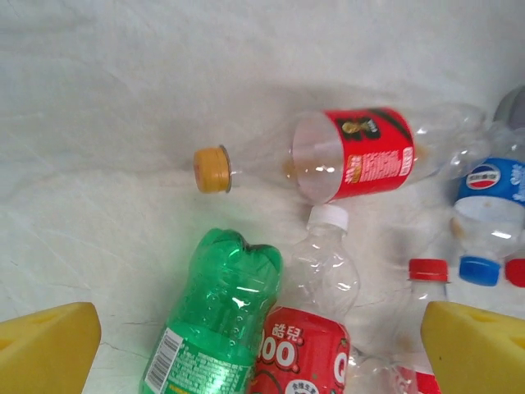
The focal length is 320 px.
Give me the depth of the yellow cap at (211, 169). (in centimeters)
20.3 cm.
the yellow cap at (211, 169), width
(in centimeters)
2.2 cm.
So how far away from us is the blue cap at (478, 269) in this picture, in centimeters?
28.2 cm.
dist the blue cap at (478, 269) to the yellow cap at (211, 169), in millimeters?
251 mm.
